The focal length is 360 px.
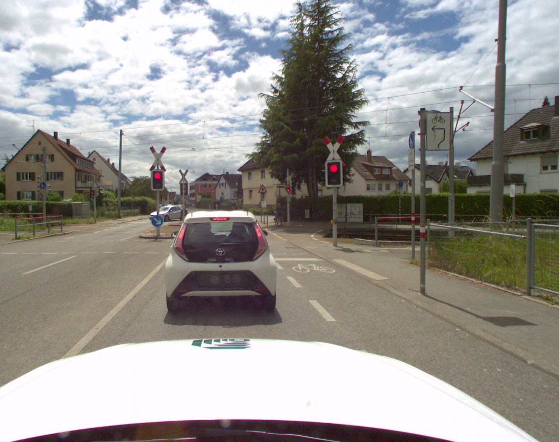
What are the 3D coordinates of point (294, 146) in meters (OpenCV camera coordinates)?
(0.85, -5.12, 24.96)

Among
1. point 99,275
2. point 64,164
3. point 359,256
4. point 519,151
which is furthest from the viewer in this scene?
point 64,164

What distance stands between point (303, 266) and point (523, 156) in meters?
35.7

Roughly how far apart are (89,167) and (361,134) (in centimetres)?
5270

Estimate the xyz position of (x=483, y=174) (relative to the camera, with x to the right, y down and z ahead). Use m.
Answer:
(19.95, -4.77, 40.10)

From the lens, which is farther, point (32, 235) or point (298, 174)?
point (298, 174)

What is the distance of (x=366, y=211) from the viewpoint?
27.7m

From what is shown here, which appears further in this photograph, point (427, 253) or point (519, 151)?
point (519, 151)

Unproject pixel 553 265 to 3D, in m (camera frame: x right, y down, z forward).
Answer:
(4.82, 0.76, 7.50)

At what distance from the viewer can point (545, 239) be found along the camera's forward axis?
360 inches

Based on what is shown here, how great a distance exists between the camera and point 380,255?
11.2 metres

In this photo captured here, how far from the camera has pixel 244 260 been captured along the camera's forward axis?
507 cm

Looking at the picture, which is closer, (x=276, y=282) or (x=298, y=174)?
(x=276, y=282)

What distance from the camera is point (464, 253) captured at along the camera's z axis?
26.8 ft

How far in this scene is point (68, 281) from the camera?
22.3ft

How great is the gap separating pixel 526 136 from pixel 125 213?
139 ft

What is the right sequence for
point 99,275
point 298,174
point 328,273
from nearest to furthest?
point 99,275
point 328,273
point 298,174

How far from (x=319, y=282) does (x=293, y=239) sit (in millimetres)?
11030

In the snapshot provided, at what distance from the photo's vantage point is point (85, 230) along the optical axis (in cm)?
2143

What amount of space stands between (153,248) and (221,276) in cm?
801

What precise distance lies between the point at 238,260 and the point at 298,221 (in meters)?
24.0

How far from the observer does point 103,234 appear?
18.4 metres

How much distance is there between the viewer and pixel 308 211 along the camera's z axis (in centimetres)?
2838
